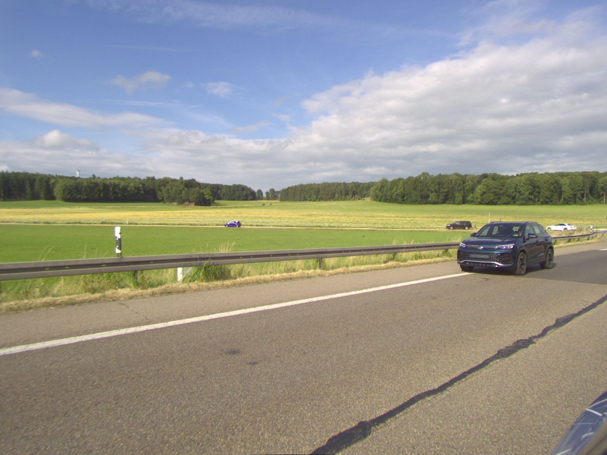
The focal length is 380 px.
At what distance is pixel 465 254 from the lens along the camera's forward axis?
12.0 metres

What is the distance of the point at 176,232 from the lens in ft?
234

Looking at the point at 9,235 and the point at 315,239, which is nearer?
the point at 315,239

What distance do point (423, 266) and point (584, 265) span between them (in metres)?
6.02

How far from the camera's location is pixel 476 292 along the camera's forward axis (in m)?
8.46

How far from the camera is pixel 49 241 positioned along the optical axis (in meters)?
47.8

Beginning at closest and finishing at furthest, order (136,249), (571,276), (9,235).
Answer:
(571,276)
(136,249)
(9,235)

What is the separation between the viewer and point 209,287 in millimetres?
8744

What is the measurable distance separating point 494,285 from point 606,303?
234 centimetres

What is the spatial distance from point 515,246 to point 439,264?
3.08m

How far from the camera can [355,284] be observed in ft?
31.2

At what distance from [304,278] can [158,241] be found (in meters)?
43.0

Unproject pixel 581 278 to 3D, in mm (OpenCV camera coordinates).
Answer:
(7658, 1351, 10561)

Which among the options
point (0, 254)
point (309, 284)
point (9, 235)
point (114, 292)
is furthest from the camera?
point (9, 235)

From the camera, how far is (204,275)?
366 inches

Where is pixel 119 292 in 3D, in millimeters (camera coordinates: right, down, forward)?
(-3789, 1278, 7687)

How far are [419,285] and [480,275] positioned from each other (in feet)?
10.1

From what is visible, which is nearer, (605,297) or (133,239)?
(605,297)

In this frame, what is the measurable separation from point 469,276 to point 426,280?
1.71 meters

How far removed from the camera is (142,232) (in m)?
70.9

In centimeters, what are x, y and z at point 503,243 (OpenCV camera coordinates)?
(602, 48, 1151)

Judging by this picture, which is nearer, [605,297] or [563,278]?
[605,297]

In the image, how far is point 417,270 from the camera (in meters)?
12.7
